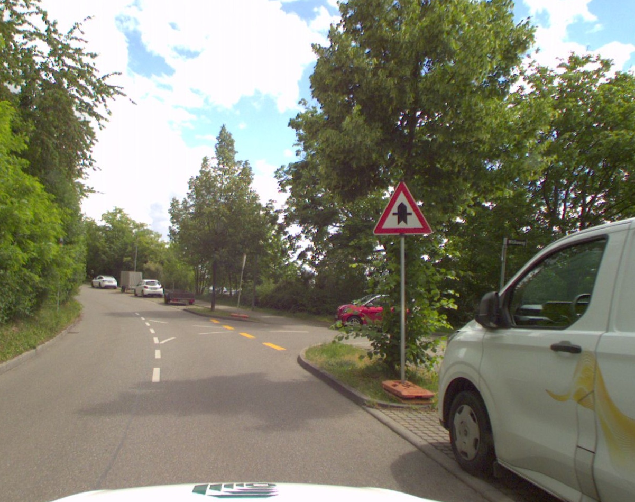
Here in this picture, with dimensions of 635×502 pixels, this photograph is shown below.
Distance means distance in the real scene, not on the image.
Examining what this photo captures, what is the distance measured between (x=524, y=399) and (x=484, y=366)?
53cm

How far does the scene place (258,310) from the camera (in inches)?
1136

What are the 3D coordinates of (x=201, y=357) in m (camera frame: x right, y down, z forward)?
(-2.58, 2.31, 10.90)

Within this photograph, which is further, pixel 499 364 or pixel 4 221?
pixel 4 221

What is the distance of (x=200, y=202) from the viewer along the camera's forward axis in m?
26.1

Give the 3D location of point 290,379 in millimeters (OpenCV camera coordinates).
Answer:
(-511, 2151, 8645)

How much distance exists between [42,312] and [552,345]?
14.0 meters

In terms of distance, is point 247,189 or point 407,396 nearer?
point 407,396

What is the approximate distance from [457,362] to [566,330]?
1297mm

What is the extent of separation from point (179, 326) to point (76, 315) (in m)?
5.37

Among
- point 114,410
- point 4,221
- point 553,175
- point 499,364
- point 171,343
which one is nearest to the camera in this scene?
point 499,364

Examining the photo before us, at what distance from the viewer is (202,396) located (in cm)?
701

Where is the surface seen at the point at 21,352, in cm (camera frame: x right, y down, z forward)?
(-617, 205, 966)

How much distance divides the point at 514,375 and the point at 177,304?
31.2 metres

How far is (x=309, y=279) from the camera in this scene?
26.7 metres

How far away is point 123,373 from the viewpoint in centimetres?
863

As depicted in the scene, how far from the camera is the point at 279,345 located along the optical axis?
533 inches

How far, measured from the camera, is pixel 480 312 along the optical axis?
4.09 metres

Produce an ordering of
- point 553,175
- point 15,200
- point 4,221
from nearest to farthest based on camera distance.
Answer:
1. point 4,221
2. point 15,200
3. point 553,175

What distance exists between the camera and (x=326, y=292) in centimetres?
2681

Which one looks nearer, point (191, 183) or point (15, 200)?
point (15, 200)

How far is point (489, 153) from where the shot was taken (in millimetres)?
8689

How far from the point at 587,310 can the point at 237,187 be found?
2352 cm
